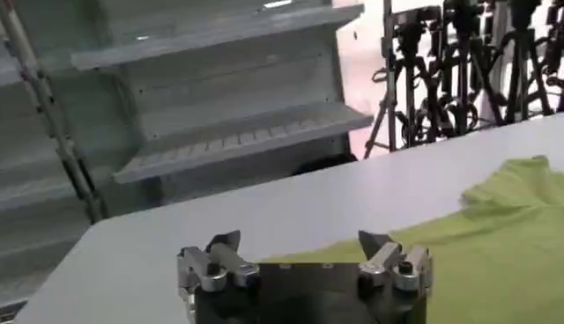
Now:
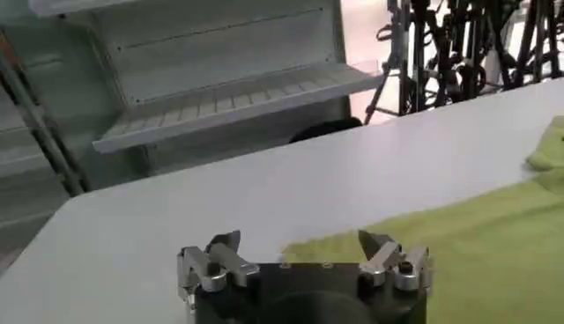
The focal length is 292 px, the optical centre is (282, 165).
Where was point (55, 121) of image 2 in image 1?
[82, 153]
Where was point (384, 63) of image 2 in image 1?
[381, 102]
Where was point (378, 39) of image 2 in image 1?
[374, 81]
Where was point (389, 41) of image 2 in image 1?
[384, 83]
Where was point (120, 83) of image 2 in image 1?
[140, 120]
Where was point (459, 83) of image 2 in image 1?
[451, 120]
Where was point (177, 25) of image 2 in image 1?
[192, 70]
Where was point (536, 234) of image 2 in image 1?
[453, 251]
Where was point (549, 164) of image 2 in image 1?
[482, 197]
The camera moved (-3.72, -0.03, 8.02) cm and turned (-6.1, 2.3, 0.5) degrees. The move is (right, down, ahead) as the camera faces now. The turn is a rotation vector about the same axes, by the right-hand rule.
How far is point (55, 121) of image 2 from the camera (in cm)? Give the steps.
Match in image 1: (82, 153)
Lens distortion: small
With the camera's turn undone = (82, 153) rotated by (6.1, -2.3, -0.5) degrees = (62, 123)
Shift in x = 62 - 55 = 7 px, too small to triangulate
Estimated depth ≈ 71.3 cm
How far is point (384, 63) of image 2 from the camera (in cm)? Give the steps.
Match in image 1: (381, 102)
Lens distortion: small
With the camera's turn undone = (381, 102) rotated by (6.1, -2.3, -0.5) degrees = (370, 69)
Shift in x = 370 - 384 = -14 px
Pixels from centre = 370 - 282 = 88 px
Depth = (focal length × move right - pixels from centre × move ahead) / shift = (292 × (-3.72) - 88 × 8.02) / (-14) = (-1086.24 - 705.76) / (-14) = -1792 / (-14) = 128.0 cm
